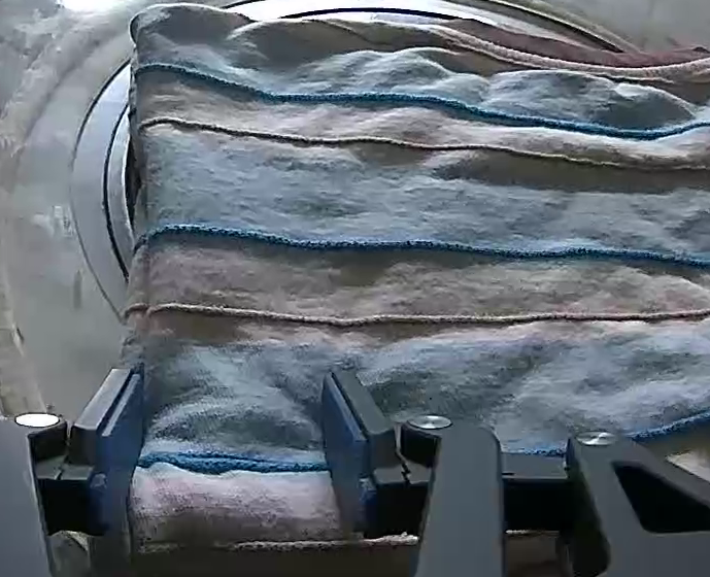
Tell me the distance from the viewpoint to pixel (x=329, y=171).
About 214 mm.
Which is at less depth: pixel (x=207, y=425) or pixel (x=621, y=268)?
Pixel (x=207, y=425), it seems.
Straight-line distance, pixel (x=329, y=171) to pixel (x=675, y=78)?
About 190 mm, straight-line.
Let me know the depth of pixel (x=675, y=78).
Around 314 mm.
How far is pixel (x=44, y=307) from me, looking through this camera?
Approximately 196 mm.
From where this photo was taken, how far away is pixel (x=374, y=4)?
The depth is 341 mm.
